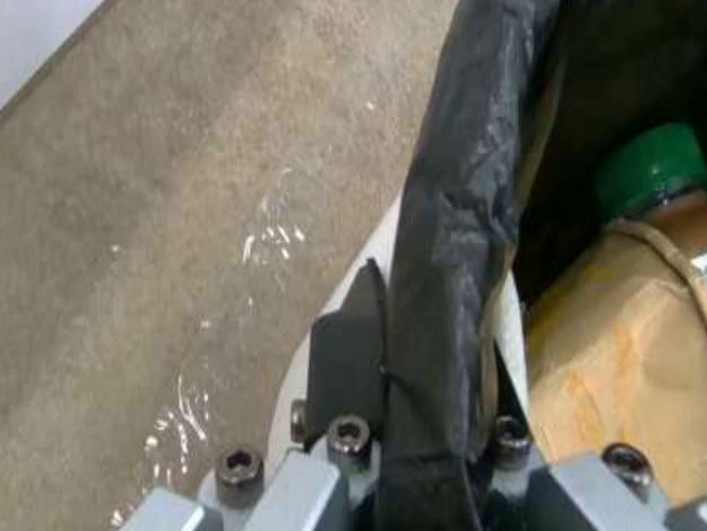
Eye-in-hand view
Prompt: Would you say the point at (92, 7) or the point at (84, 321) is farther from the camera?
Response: The point at (92, 7)

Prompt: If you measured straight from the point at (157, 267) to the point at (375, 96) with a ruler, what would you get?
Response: 256 mm

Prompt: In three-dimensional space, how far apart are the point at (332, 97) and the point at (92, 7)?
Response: 224 mm

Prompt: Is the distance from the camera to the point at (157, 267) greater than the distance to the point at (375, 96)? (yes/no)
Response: No

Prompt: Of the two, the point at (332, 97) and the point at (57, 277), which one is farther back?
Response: The point at (332, 97)

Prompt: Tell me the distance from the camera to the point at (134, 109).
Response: 487 mm

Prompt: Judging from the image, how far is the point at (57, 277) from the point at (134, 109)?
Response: 133 mm

